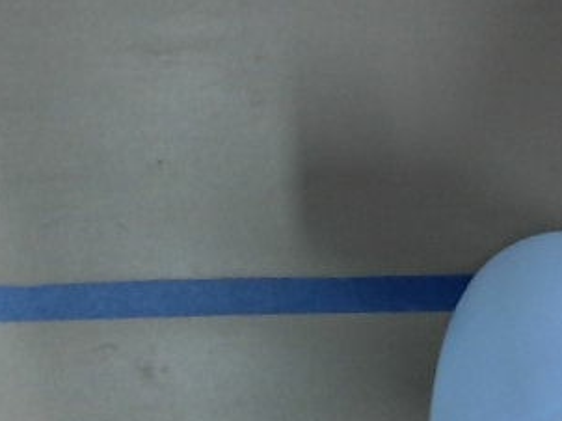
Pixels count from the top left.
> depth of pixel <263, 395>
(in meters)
0.23 meters.
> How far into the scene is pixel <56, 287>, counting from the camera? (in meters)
0.23 meters.
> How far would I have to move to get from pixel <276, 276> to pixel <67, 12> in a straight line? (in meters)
0.08 meters.
